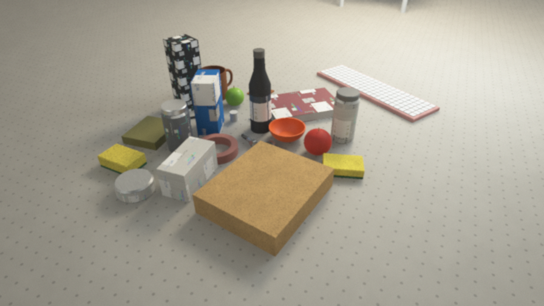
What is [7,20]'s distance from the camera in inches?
77.16

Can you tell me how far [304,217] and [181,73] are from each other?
22.71 inches

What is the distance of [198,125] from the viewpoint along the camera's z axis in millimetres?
942

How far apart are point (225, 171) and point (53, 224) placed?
36.2 centimetres

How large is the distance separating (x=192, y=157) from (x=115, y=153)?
0.23 metres

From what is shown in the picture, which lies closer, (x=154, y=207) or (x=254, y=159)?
(x=154, y=207)

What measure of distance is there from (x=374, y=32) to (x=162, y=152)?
4.318 feet

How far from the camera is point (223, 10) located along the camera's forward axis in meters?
2.13

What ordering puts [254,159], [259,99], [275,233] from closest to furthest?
[275,233], [254,159], [259,99]

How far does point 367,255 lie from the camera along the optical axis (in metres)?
0.64

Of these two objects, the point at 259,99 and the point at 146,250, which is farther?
the point at 259,99

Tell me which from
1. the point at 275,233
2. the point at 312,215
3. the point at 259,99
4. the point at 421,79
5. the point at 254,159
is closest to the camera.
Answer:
the point at 275,233

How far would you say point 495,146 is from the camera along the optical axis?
3.016ft

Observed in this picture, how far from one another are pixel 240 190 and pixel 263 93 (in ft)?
1.02

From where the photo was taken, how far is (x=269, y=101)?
3.056 ft

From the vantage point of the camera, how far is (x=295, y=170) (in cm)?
75.7

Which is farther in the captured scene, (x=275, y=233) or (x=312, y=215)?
(x=312, y=215)

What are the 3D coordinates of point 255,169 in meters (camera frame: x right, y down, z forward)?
(-0.036, 0.036, 0.761)

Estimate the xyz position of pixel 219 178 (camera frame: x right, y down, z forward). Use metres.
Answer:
(-0.112, 0.054, 0.736)

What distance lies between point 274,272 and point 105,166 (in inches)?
20.04

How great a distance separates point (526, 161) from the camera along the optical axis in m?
0.86

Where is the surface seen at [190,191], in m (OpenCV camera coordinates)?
(-0.176, 0.084, 0.747)

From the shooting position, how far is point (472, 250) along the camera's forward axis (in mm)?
644
